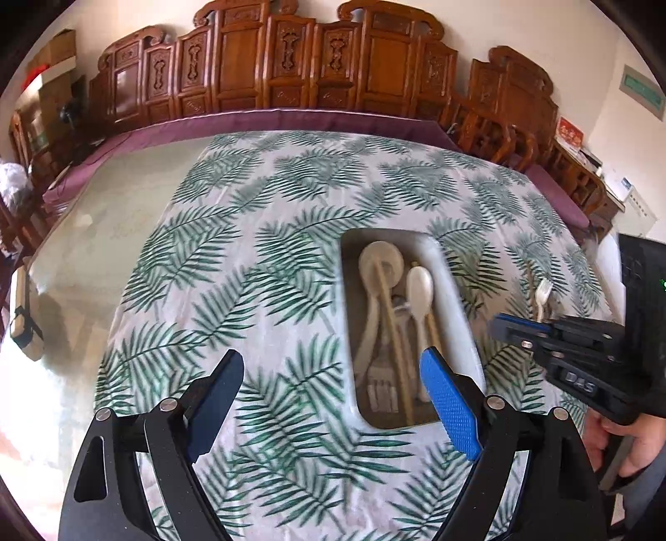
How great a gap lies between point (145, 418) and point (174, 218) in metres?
0.376

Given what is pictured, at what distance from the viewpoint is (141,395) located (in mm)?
197

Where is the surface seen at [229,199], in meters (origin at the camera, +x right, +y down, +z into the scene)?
(-0.169, -0.136, 0.379)

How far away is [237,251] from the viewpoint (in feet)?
1.042

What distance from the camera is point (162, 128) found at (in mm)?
858

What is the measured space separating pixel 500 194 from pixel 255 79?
3.748 ft

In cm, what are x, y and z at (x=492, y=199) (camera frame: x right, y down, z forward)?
(36.2, -19.0, 47.6)

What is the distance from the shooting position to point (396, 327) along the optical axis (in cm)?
26.5

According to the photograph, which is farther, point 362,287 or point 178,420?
point 362,287

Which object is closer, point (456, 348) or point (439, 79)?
point (456, 348)

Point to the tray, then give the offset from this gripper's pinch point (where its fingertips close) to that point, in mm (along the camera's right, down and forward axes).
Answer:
(460, 316), offset (128, -1, 102)

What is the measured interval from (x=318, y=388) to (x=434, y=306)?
0.165 m

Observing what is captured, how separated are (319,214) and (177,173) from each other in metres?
0.332

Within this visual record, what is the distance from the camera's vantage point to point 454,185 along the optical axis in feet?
1.573

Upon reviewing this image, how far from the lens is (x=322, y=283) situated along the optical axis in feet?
0.990

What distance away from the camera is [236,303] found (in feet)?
0.903

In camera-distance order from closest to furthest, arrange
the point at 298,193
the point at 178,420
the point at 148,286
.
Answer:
the point at 178,420 < the point at 148,286 < the point at 298,193

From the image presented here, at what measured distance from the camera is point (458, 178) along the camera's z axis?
50.3 cm
